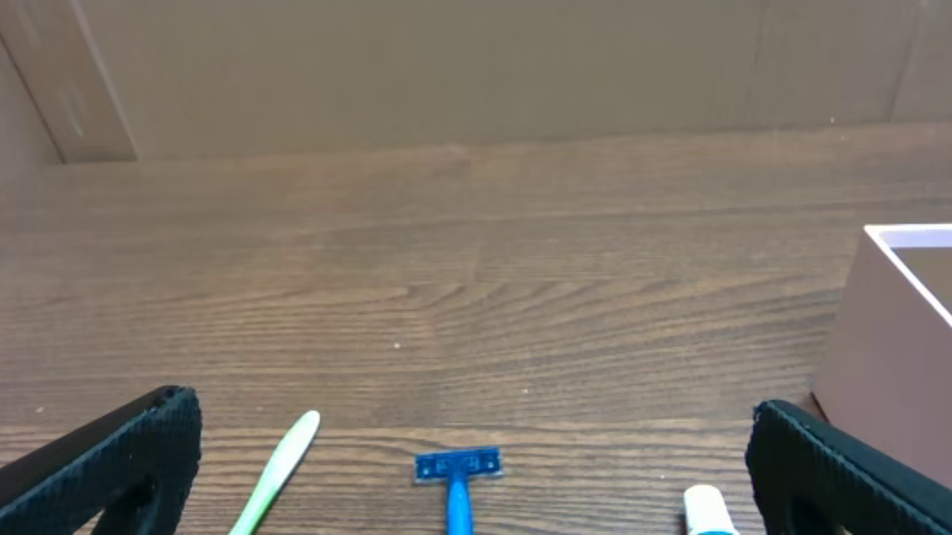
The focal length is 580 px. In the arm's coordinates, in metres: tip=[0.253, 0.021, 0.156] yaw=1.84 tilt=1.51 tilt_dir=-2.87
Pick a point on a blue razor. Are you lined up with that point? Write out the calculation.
Blue razor: at (476, 463)
Where the gripper would land, going straight down: below the picture
Gap right in the picture ≈ -0.007 m
Gap up in the picture ≈ 0.112 m
Picture right, in the arm's axes = (cos(yaw), sin(yaw)) = (cos(1.84), sin(1.84)) = (-0.266, 0.964)
Picture up, in the arm's axes = (-sin(yaw), cos(yaw)) = (-0.964, -0.266)
Move = gap right · picture right + gap up · picture up = -0.007 · (-0.266, 0.964) + 0.112 · (-0.964, -0.266) = (-0.106, -0.037) m
New position = tip + move = (0.253, 0.021) + (-0.106, -0.037) = (0.147, -0.016) m
Distance to move = √((-0.106)² + (-0.037)²) = 0.112 m
Lined up (within 0.02 m)? 0.112 ≥ 0.02, so no
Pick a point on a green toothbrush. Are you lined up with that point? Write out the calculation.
Green toothbrush: at (290, 448)
Where the gripper would land, going straight down: below the picture
Gap right in the picture ≈ -0.101 m
Gap up in the picture ≈ 0.126 m
Picture right, in the arm's axes = (cos(yaw), sin(yaw)) = (cos(1.84), sin(1.84)) = (-0.266, 0.964)
Picture up, in the arm's axes = (-sin(yaw), cos(yaw)) = (-0.964, -0.266)
Move = gap right · picture right + gap up · picture up = -0.101 · (-0.266, 0.964) + 0.126 · (-0.964, -0.266) = (-0.095, -0.131) m
New position = tip + move = (0.253, 0.021) + (-0.095, -0.131) = (0.158, -0.110) m
Distance to move = √((-0.095)² + (-0.131)²) = 0.162 m
Lined up (within 0.02 m)? 0.162 ≥ 0.02, so no
